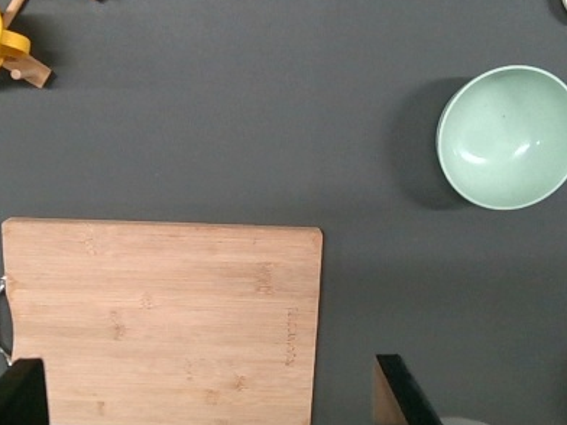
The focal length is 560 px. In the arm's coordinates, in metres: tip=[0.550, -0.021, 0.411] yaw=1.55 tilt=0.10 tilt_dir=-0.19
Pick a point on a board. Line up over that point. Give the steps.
Board: at (161, 320)
Going straight down, the gripper lands at: (243, 167)
Gap right in the image ≈ -0.092 m
Gap up in the image ≈ -0.162 m
Image right, in the arm's axes = (cos(yaw), sin(yaw)) = (cos(1.55), sin(1.55)) = (0.021, 1.000)
Image up, in the arm's axes = (-sin(yaw), cos(yaw)) = (-1.000, 0.021)
Move = gap right * image right + gap up * image up = -0.092 * (0.021, 1.000) + (-0.162) * (-1.000, 0.021) = (0.160, -0.095) m
Target = tip + move = (0.550, -0.021) + (0.160, -0.095) = (0.710, -0.116) m
Length of the move = sqrt(0.160^2 + (-0.095)^2) = 0.186 m
Lined up before the move (within 0.02 m)? 0.186 >= 0.02, so no
